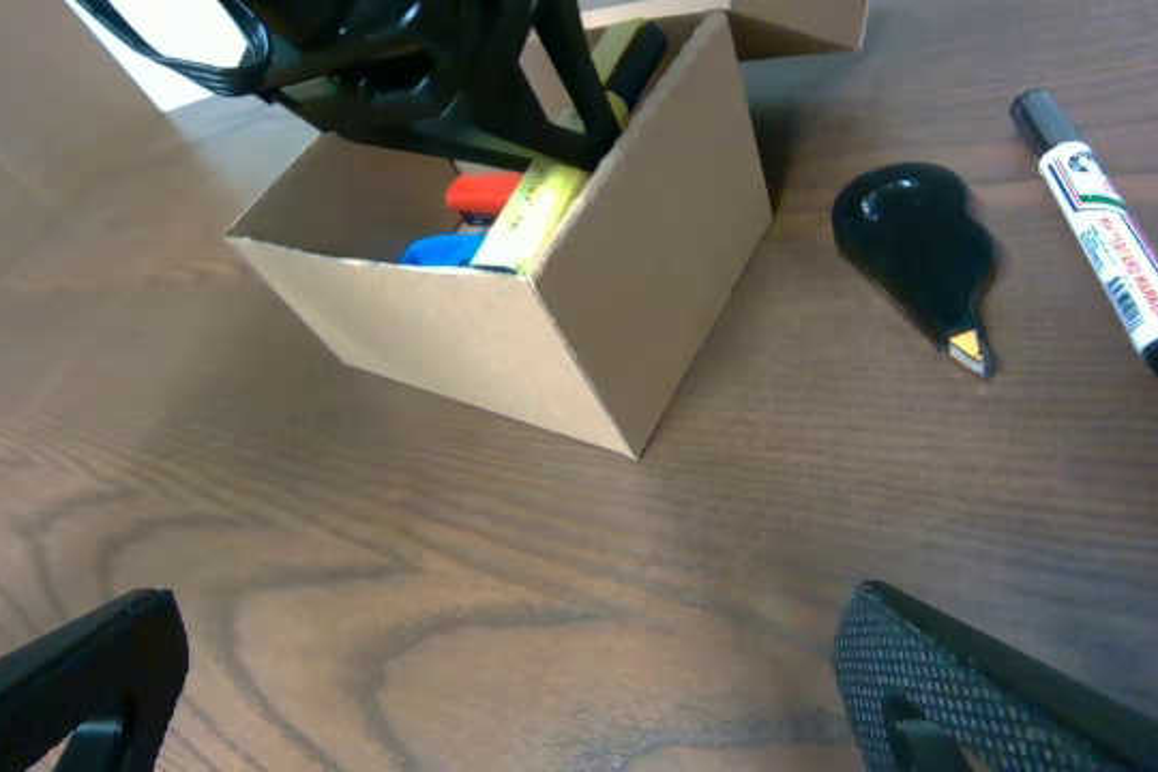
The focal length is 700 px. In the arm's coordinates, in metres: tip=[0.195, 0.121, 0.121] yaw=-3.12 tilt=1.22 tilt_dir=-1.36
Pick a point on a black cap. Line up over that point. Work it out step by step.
Black cap: pixel (1049, 129)
Going straight down, the gripper lands: below the picture
Error right in the picture ≈ 0.166 m
Error up in the picture ≈ 0.204 m
Picture right, in the arm's axes = (cos(yaw), sin(yaw)) = (cos(-3.12), sin(-3.12)) = (-1.000, -0.022)
Picture up, in the arm's axes = (-sin(yaw), cos(yaw)) = (0.022, -1.000)
Move = error right × picture right + error up × picture up = 0.166 × (-1.000, -0.022) + 0.204 × (0.022, -1.000) = (-0.162, -0.208) m
New position = tip + move = (0.195, 0.121) + (-0.162, -0.208) = (0.033, -0.087) m
Distance to move = √((-0.162)² + (-0.208)²) = 0.264 m
Lined up to begin with (within 0.02 m)? 0.264 ≥ 0.02, so no
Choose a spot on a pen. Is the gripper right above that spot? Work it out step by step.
Pen: pixel (1148, 301)
Going straight down, the gripper lands: below the picture
Error right in the picture ≈ 0.151 m
Error up in the picture ≈ 0.116 m
Picture right, in the arm's axes = (cos(yaw), sin(yaw)) = (cos(-3.12), sin(-3.12)) = (-1.000, -0.022)
Picture up, in the arm's axes = (-sin(yaw), cos(yaw)) = (0.022, -1.000)
Move = error right × picture right + error up × picture up = 0.151 × (-1.000, -0.022) + 0.116 × (0.022, -1.000) = (-0.148, -0.119) m
New position = tip + move = (0.195, 0.121) + (-0.148, -0.119) = (0.047, 0.002) m
Distance to move = √((-0.148)² + (-0.119)²) = 0.190 m
Lined up (within 0.02 m)? 0.190 ≥ 0.02, so no
